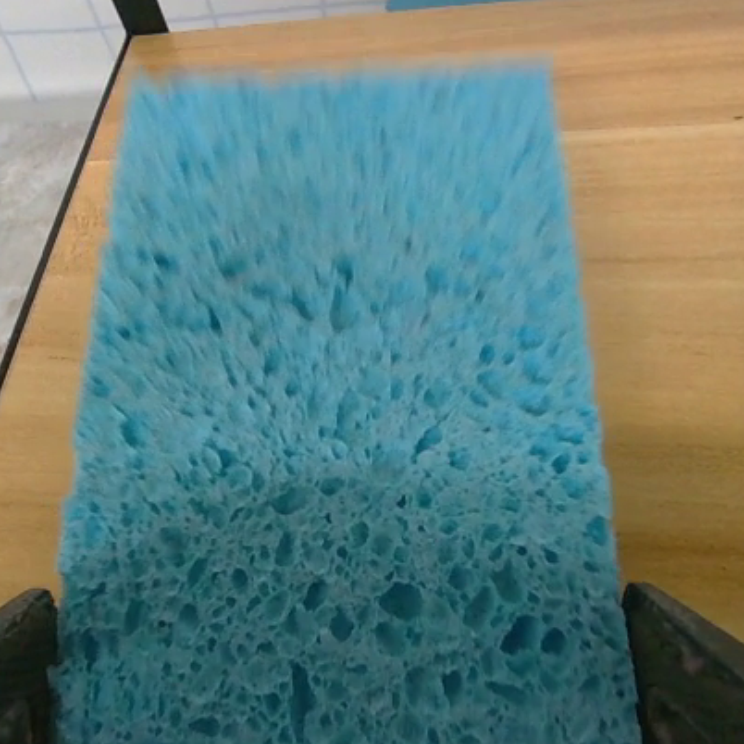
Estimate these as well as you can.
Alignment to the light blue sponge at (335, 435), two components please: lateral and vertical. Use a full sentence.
Lining up the fingers on the light blue sponge at (335, 435) means moving them 0.0 inches to the left and 0.8 inches up.
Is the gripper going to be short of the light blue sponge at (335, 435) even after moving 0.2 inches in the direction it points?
yes
